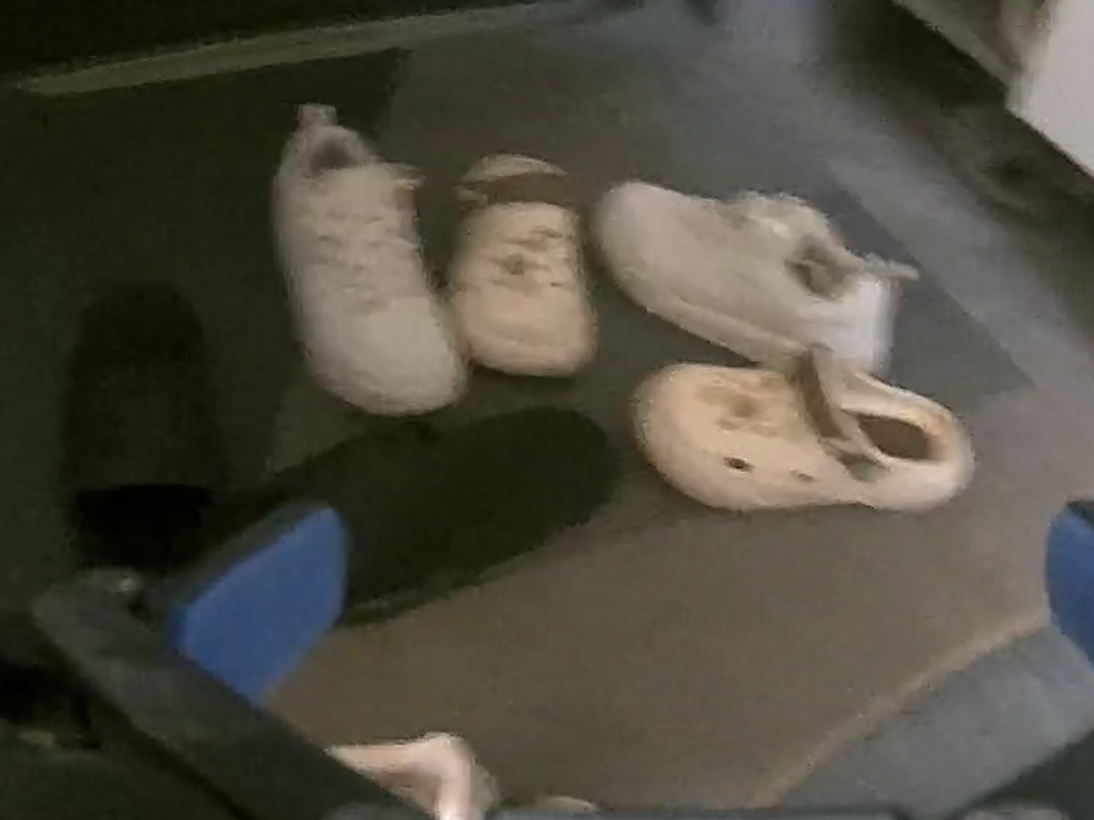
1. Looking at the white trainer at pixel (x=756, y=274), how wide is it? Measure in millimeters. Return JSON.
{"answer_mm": 131}
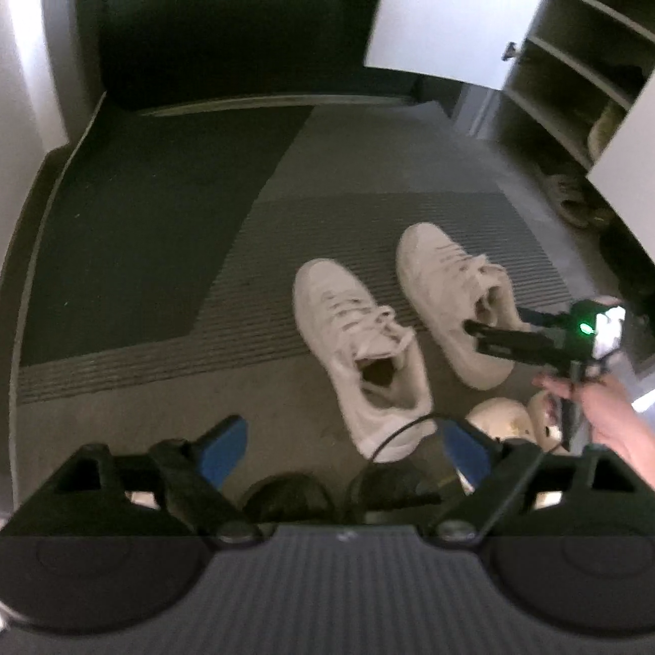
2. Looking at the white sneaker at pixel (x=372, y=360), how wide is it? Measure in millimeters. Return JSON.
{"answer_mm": 101}
